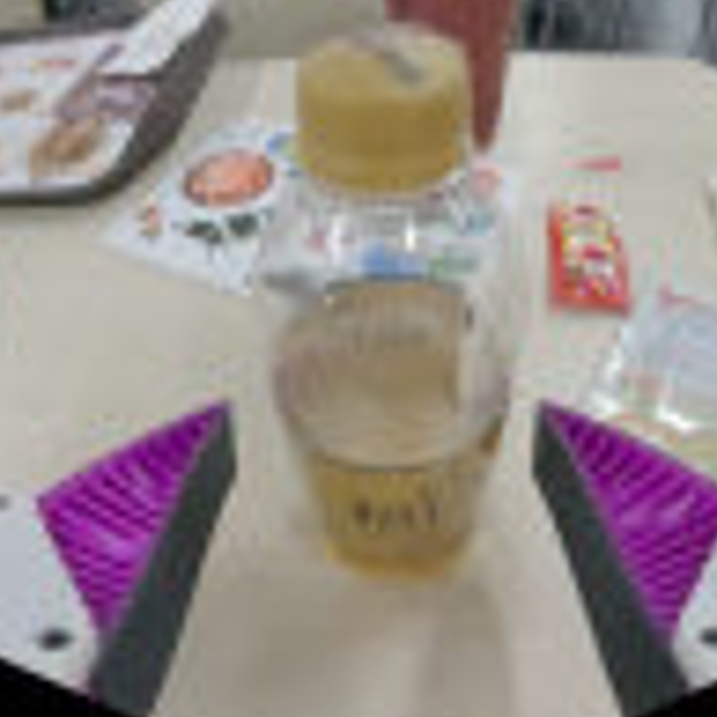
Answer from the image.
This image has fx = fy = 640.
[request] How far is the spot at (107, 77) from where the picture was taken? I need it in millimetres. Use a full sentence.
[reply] The spot at (107, 77) has a depth from the camera of 468 mm.
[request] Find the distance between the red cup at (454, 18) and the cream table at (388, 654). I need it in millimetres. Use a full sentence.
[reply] The cream table at (388, 654) lies at a distance from the red cup at (454, 18) of about 305 mm.
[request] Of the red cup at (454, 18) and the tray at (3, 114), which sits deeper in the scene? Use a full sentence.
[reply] Checking the red cup at (454, 18) against the tray at (3, 114), the farther from the camera turns out to be the tray.
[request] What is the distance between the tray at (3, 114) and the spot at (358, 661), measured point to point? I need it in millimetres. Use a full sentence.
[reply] The vector from the tray at (3, 114) to the spot at (358, 661) has a length of 471 mm.
